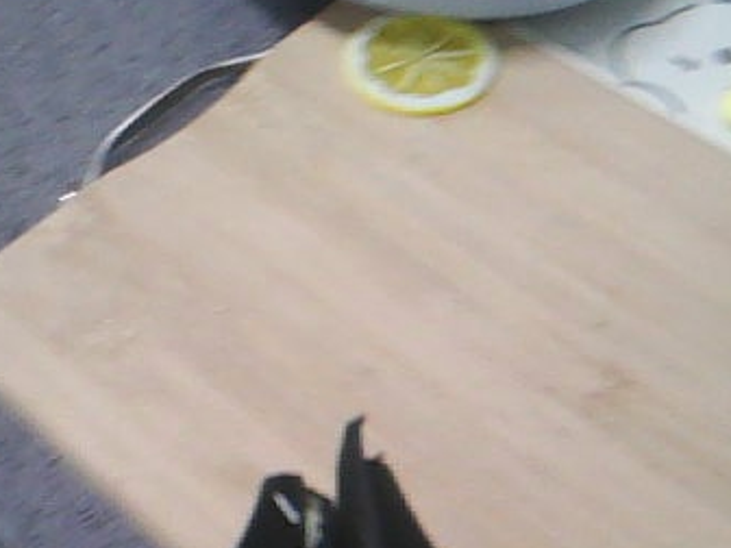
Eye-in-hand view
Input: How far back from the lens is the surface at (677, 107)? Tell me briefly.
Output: It's about 0.439 m away.
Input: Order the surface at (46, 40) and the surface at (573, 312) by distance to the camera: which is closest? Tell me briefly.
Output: It's the surface at (573, 312).
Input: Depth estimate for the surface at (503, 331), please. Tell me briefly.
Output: About 0.352 m from the camera.
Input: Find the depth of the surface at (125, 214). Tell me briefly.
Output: That's 0.370 m.
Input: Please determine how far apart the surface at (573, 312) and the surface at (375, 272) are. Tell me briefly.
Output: Estimated: 0.067 m.
